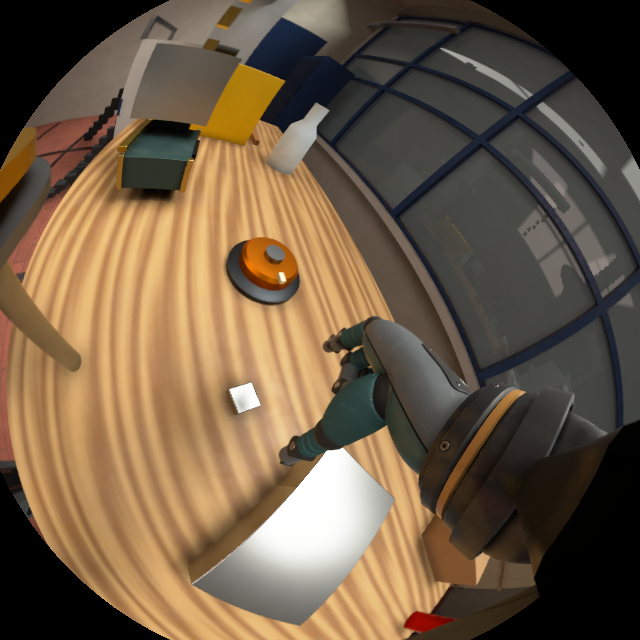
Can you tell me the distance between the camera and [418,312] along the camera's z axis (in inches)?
67.83

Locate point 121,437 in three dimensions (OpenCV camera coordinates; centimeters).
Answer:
(-23.1, 13.7, 14.3)

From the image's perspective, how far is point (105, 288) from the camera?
194 millimetres

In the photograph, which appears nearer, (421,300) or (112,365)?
(112,365)

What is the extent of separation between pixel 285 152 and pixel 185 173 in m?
0.465

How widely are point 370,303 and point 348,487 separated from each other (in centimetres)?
44.2

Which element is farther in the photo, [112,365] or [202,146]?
[202,146]

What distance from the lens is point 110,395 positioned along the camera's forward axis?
0.155 metres

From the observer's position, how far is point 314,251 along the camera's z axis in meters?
0.522

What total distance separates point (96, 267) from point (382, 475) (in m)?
0.618

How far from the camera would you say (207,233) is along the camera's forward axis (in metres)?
0.350

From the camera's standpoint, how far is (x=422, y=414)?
6.7 centimetres

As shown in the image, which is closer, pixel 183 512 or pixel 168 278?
pixel 183 512

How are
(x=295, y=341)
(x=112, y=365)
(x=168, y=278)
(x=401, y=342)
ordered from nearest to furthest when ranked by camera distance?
(x=401, y=342), (x=112, y=365), (x=168, y=278), (x=295, y=341)

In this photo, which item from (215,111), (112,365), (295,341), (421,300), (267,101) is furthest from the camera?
(421,300)

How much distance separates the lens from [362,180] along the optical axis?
74.50 inches

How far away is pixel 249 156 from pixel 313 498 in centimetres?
95.4

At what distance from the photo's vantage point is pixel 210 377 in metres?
0.251

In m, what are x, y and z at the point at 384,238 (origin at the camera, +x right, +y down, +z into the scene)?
(0.631, -0.797, 1.917)

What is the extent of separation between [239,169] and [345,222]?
1.951m

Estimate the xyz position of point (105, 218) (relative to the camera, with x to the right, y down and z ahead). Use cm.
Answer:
(-39.6, -18.8, 21.6)

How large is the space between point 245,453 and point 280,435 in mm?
58

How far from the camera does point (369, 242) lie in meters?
2.056
